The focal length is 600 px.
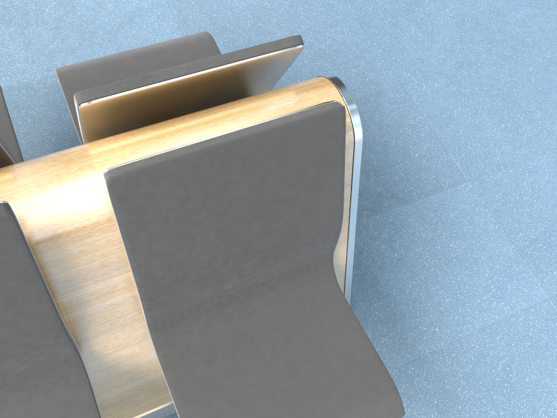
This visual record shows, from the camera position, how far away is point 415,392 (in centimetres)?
184

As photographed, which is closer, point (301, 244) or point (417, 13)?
point (301, 244)

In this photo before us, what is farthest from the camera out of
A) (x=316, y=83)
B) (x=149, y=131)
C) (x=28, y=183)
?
(x=316, y=83)

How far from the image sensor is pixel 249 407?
137cm

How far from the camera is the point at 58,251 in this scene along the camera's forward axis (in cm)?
118

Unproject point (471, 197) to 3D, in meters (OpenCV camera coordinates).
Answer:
(0.71, -0.04, 2.20)

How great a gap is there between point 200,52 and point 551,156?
1421 mm

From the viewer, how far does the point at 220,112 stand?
1.29 meters

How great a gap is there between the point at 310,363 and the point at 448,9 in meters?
1.89

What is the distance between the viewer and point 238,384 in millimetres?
1399

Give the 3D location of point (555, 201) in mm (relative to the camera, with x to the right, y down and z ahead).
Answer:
(1030, -29, 2241)

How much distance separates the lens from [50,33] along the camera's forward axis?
2342mm

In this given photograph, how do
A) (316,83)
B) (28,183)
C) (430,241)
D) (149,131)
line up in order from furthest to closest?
(430,241) → (316,83) → (149,131) → (28,183)

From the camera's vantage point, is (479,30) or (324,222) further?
(479,30)

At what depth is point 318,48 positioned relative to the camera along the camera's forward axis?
8.11ft

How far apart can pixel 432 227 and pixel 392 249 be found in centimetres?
18

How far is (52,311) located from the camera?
3.85ft

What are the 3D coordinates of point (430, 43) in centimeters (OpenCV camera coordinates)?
(65, -71, 256)

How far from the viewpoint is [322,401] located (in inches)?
54.7

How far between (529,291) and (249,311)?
3.54 ft

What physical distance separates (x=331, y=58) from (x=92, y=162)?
4.90 feet

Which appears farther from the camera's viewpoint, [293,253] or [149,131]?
[293,253]

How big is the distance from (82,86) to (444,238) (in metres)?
1.30
